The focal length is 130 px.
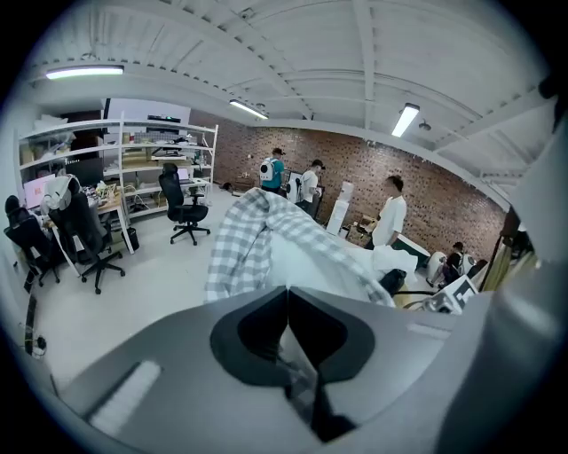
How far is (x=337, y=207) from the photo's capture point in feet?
8.574

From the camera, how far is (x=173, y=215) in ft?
4.143

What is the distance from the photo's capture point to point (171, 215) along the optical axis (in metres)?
1.246
